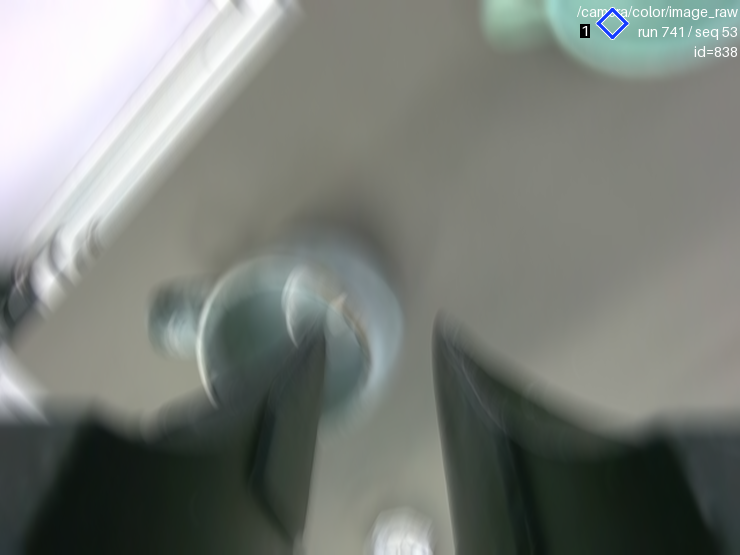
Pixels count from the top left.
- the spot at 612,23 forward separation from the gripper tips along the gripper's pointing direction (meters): 0.149
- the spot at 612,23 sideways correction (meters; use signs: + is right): +0.110
